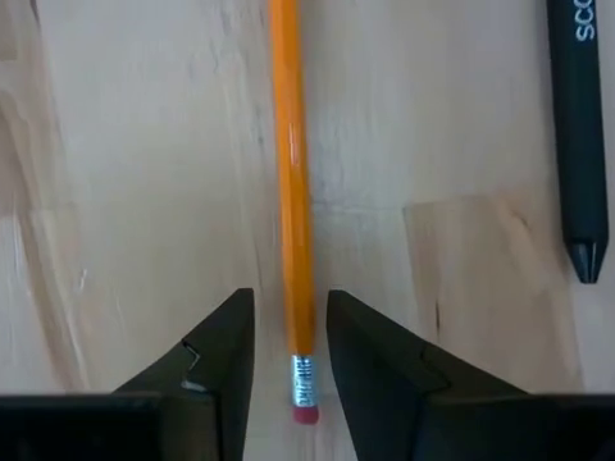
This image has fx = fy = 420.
[request] I want to know the distance between the gripper fingertips and the black pen at x=578, y=109. Measure in millimetres. Just the number.
[reply] 89
[request] How far off are the gripper fingertips from the orange pencil at x=291, y=135, in millimetres? Just the number.
[reply] 45
